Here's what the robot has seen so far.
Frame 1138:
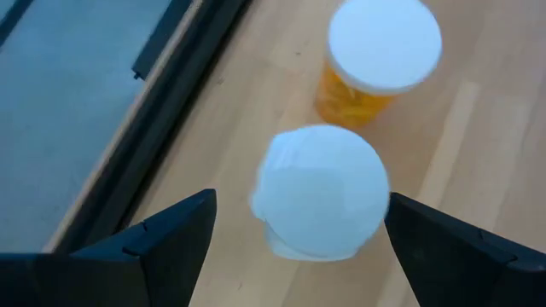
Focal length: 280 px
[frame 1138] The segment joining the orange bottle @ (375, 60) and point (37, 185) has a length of 1357 mm.
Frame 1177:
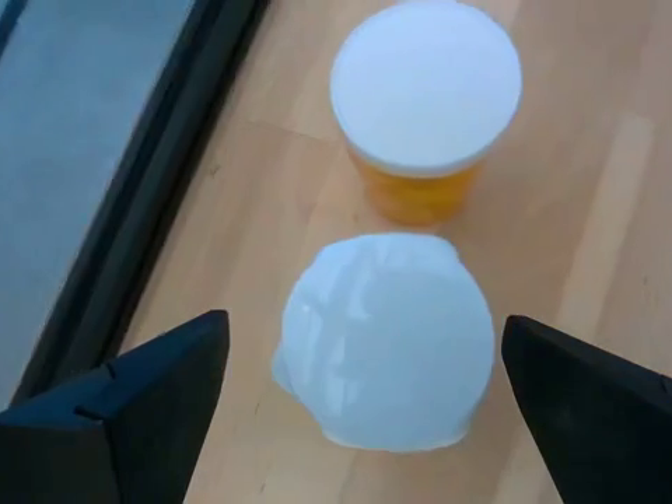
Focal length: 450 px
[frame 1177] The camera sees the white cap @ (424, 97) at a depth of 110 mm.
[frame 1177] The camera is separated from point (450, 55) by 111 mm.
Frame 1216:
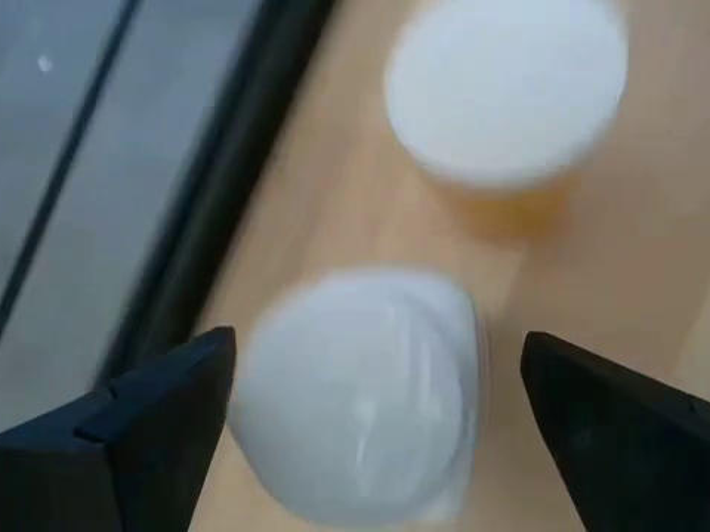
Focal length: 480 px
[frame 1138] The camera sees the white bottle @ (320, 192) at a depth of 83 mm.
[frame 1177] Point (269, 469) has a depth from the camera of 162 mm.
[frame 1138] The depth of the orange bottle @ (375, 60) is 110 mm.
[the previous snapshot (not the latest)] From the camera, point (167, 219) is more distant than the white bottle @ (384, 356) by 89 mm.
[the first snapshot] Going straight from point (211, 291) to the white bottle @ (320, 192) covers 110 mm.
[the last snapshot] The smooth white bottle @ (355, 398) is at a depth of 97 mm.
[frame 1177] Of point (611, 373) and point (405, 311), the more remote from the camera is point (405, 311).
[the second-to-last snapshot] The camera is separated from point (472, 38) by 111 mm.
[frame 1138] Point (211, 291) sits 156 mm from the camera.
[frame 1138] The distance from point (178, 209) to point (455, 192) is 159 mm.
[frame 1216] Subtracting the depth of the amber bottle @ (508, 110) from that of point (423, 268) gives 67 mm.
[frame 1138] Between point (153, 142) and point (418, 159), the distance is 158 mm.
